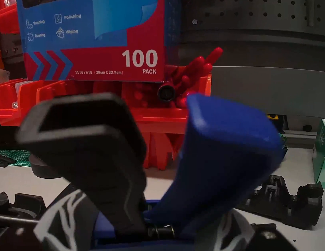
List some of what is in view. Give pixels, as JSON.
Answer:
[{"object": "black trigger", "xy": [96, 148]}]

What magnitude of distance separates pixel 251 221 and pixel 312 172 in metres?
0.180

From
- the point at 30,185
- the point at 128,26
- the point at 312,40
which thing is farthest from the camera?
the point at 312,40

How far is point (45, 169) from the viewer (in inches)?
11.38

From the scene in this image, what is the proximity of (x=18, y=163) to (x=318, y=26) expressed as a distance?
24.37 inches

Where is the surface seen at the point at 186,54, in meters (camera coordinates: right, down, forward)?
(0.047, -0.141, 0.387)

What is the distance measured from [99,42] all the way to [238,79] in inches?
9.71

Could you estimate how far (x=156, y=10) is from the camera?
0.182 m

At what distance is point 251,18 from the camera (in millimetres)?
336

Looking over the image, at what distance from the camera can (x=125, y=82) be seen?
23.2 centimetres

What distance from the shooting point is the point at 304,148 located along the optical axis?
38.5 cm

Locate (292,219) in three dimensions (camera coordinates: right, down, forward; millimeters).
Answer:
(144, 100, 192)

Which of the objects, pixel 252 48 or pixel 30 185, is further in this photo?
pixel 252 48

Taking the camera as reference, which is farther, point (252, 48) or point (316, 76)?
point (252, 48)

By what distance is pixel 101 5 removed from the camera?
0.608ft

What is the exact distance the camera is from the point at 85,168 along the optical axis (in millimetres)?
54

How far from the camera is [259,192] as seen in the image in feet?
0.733

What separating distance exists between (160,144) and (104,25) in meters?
0.174
